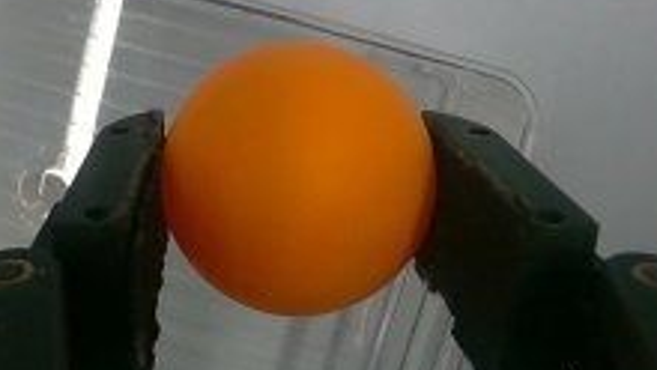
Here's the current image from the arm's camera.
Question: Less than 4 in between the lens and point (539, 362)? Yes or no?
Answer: yes

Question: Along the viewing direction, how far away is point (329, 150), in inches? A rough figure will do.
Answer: 3 in

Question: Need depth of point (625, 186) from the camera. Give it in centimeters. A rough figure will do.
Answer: 21 cm

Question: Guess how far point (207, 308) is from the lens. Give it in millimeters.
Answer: 226 mm

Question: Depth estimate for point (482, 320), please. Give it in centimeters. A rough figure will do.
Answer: 7 cm

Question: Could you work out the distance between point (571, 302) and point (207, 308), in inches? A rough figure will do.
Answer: 7 in

